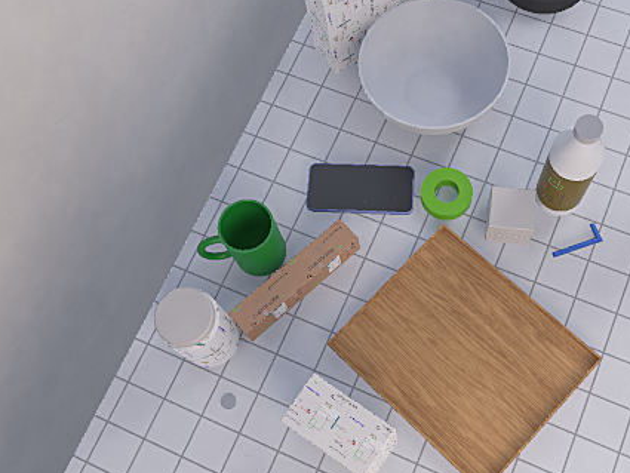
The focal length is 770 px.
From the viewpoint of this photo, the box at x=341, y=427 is 0.773 m away.
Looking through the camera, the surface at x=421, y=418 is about 0.916 m away.
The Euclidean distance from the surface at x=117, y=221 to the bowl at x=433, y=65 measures 0.685 m.
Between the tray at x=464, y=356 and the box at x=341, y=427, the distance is 0.230 m.
